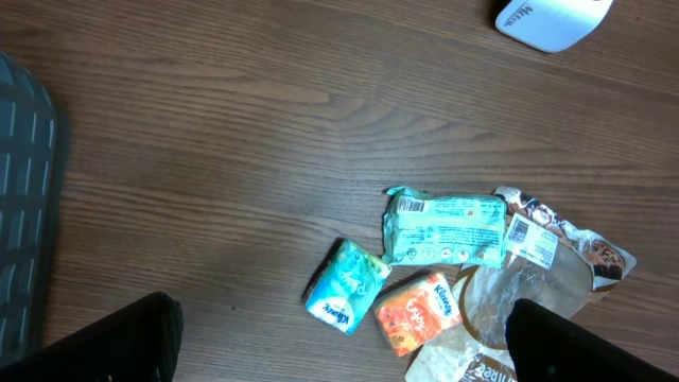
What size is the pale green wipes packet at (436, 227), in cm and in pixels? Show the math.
True span ~ 11.5 cm
Opposite edges: (384, 225), (504, 230)
Span in pixels = sqrt((504 - 384)**2 + (230 - 225)**2) = 120 px
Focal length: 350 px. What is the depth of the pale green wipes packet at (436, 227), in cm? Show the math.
Depth = focal length * true span / span in pixels = 350 * 11.5 / 120 = 33.5 cm
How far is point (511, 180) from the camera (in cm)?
37.5
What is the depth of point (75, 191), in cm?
30.1
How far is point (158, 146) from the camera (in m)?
0.313
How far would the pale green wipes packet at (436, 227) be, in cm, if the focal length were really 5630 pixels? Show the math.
Depth = focal length * true span / span in pixels = 5630 * 11.5 / 120 = 539.5 cm
